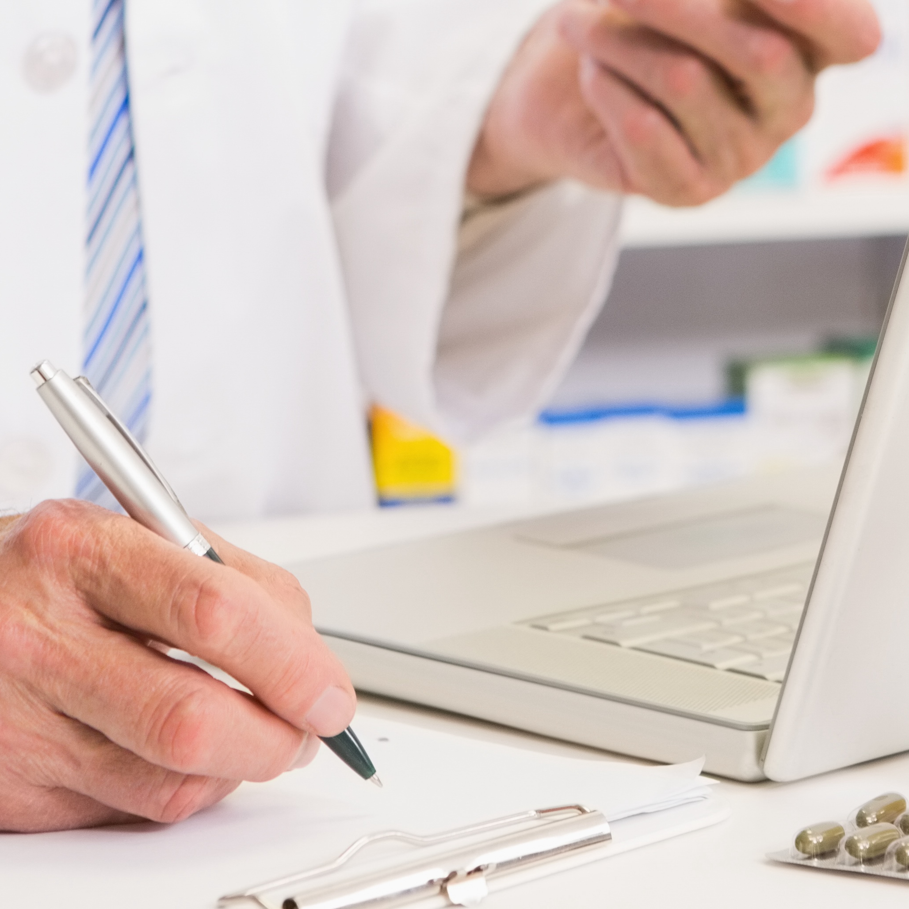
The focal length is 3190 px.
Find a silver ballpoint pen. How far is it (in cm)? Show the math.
Position in the image: (145, 492)
Endpoints: (38, 365), (379, 782)
Size in pixels = sqrt((379 - 38)**2 + (782 - 365)**2) = 539 px
Real size ~ 13.9 cm
Depth = focal length * real size / size in pixels = 3190 * 13.9 / 539 = 82.3 cm
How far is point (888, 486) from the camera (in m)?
0.783
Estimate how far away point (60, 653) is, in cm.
78.5
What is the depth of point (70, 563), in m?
0.794
